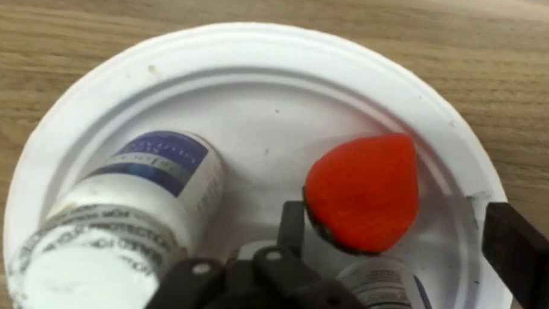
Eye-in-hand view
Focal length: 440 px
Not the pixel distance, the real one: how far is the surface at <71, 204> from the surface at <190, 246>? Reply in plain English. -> 4 cm
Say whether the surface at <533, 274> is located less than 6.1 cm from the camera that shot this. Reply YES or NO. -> NO
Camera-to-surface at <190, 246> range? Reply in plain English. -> About 14 cm from the camera.
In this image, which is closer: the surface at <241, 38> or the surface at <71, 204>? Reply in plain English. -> That's the surface at <71, 204>.
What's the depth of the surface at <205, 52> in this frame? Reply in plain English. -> 16 cm.
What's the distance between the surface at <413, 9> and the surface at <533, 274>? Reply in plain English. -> Straight line: 11 cm.
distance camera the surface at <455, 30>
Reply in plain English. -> The depth is 17 cm.
